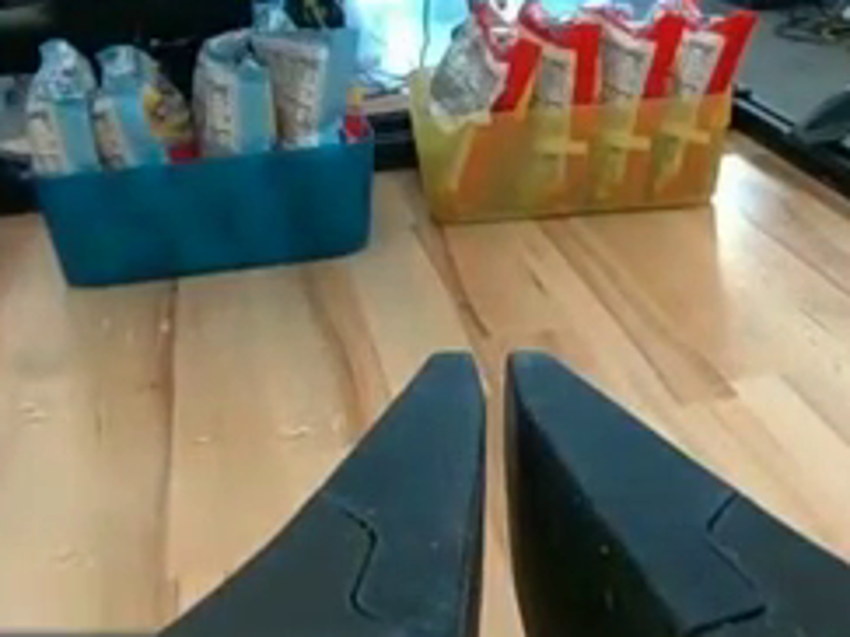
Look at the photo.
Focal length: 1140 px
[request] Keeping the camera still, which direction would the blue tray at 267,208 have to move to be centred left-to-right in the image? Answer left or right.
[reply] Right
[request] If the robot picked up the blue tray at 267,208, which horizontal direction would it need to carry it to reach the yellow tray at 592,159?
[reply] Right
